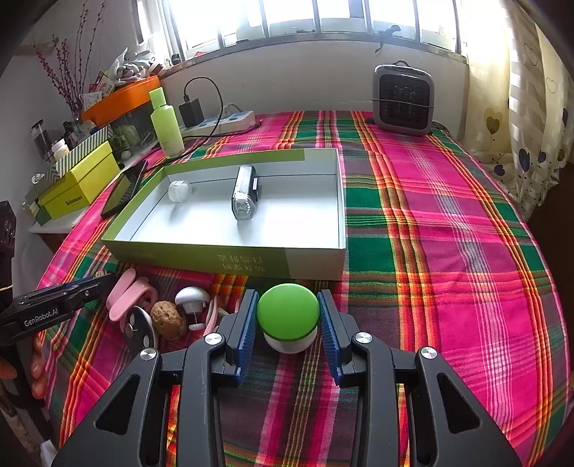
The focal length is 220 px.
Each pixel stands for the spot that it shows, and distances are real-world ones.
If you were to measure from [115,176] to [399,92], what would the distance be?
656mm

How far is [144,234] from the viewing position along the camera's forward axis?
0.743 ft

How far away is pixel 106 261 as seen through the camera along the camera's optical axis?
0.210 metres

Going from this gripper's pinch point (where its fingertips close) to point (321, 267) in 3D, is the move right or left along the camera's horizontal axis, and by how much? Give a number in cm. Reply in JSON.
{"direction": "right", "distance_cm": 2.3}

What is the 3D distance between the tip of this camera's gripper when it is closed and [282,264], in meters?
0.029

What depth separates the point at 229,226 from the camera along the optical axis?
21.3 cm

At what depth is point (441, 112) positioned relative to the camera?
444 millimetres

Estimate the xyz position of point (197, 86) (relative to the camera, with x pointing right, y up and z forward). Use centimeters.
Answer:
(-27.3, 48.0, 52.4)

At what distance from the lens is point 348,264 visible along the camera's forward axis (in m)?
0.165

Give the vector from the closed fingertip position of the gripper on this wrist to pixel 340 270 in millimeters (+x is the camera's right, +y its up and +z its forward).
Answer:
(36, 17, 15)

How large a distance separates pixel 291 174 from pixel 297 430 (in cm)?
25.0

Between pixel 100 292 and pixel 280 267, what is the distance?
16.7cm

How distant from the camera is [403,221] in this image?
0.185 meters

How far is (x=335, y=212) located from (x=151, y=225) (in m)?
0.214

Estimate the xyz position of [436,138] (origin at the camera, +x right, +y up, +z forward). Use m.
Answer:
(0.300, 0.203, 0.326)

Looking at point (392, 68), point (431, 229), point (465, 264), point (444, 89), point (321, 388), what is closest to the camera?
point (321, 388)

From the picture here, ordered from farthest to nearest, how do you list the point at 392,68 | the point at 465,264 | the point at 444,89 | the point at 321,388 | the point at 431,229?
the point at 444,89
the point at 392,68
the point at 431,229
the point at 465,264
the point at 321,388

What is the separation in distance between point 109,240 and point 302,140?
12.21 inches

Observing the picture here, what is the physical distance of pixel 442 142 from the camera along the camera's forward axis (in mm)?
313

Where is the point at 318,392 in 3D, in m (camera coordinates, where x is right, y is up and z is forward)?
(0.019, -0.088, 0.106)

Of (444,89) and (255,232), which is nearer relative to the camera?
(255,232)

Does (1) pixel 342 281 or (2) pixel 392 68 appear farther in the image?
(2) pixel 392 68

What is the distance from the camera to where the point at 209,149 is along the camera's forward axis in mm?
367

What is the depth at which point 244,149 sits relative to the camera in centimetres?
34.1

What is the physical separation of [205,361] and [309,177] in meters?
0.225

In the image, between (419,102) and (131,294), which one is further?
(419,102)

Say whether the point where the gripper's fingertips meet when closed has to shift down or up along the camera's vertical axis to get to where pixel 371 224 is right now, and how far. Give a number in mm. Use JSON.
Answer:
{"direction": "up", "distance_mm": 52}
